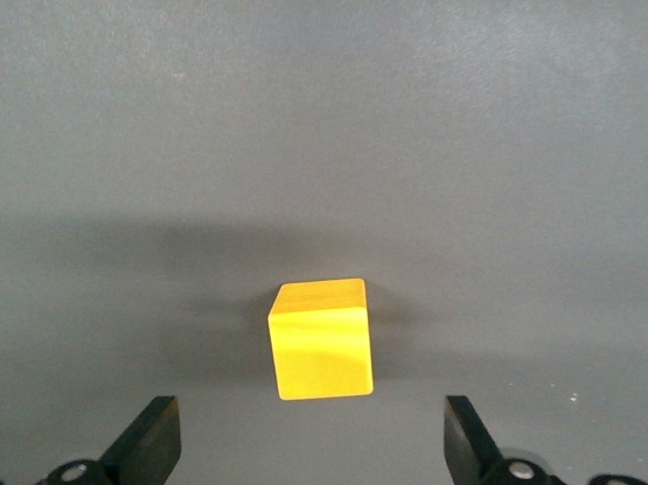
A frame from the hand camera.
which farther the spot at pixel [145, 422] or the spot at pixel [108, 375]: spot at pixel [108, 375]
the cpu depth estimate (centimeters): not in this picture
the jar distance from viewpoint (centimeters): not found
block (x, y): [324, 339]
